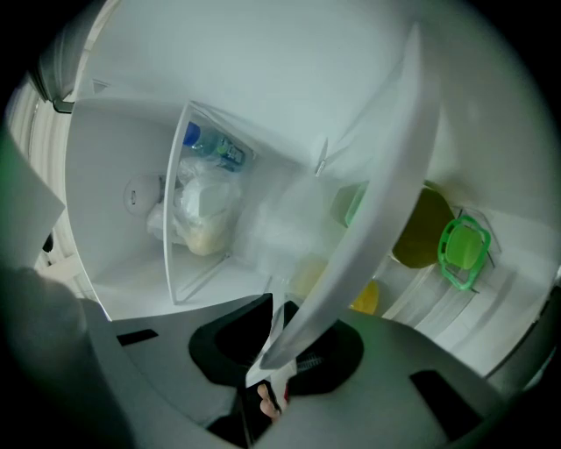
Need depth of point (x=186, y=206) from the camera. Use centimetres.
23.3 cm
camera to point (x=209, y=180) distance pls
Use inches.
9.7 in
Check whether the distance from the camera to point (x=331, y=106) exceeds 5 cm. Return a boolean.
True
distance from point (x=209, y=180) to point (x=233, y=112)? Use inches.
5.7 in
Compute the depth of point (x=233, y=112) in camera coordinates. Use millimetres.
143 mm
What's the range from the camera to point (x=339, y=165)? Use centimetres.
21.4 cm
